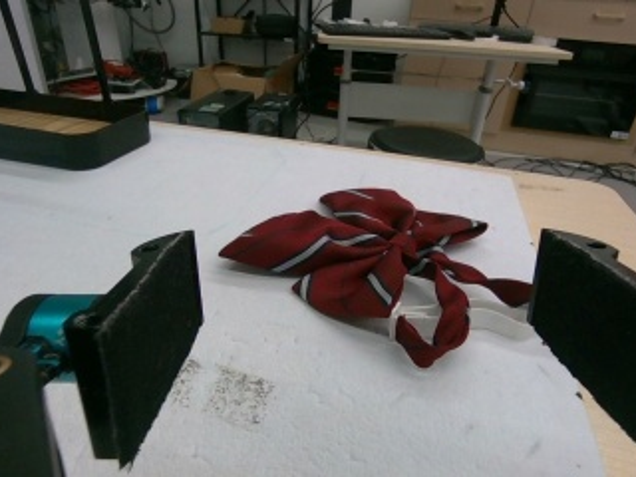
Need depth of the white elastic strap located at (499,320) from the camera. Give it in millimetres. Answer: About 202 mm.
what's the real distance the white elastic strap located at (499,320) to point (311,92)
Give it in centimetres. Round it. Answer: About 290 cm.
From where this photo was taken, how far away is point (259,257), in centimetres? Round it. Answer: About 23 cm.
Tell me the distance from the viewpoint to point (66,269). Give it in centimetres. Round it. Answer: About 23 cm.
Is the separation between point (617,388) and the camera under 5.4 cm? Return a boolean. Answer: False
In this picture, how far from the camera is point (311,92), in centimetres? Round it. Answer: About 291 cm.
